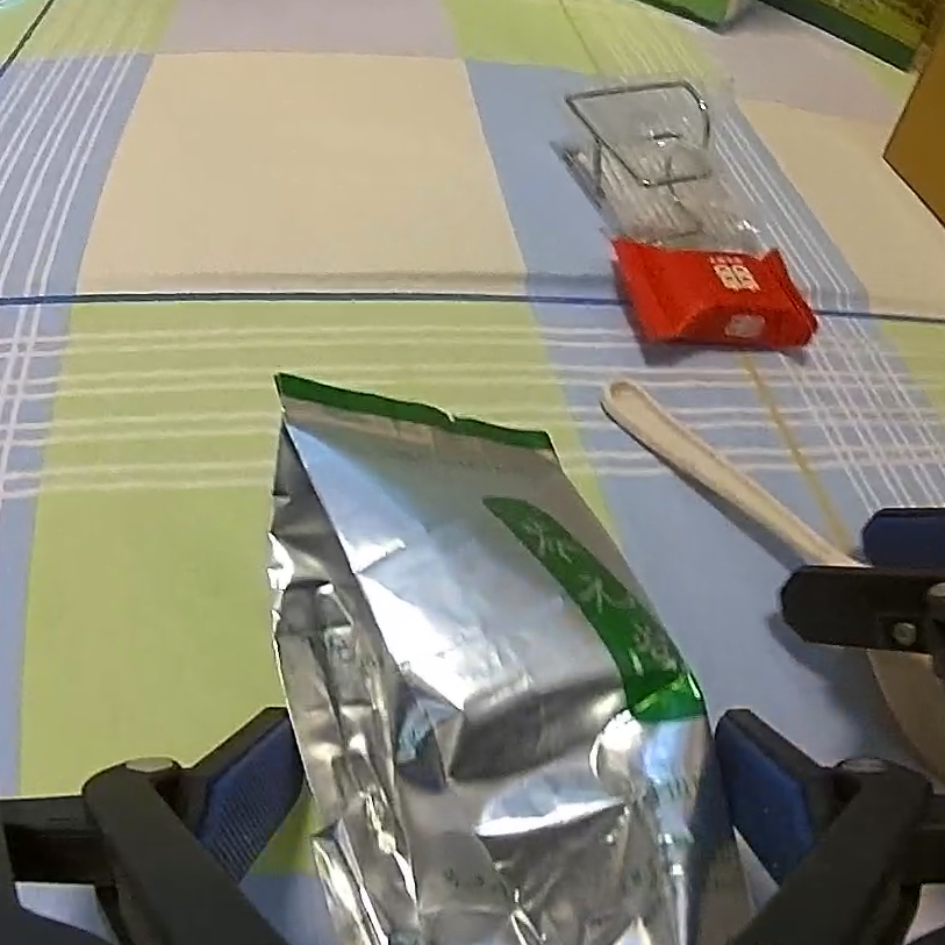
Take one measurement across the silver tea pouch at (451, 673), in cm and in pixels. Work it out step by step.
Actual span ~ 6.4 cm
Edge pixels: (289, 703), (670, 635)
Span in the image = sqrt((670 - 289)**2 + (703 - 635)**2) = 387 px
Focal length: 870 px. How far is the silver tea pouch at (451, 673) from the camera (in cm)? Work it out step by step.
Depth = focal length * actual span / span in the image = 870 * 6.4 / 387 = 14.4 cm
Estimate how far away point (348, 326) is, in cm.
24.9
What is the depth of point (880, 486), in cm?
25.8
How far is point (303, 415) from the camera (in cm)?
15.8
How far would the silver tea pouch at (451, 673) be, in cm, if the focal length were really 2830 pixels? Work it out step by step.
Depth = focal length * actual span / span in the image = 2830 * 6.4 / 387 = 46.8 cm
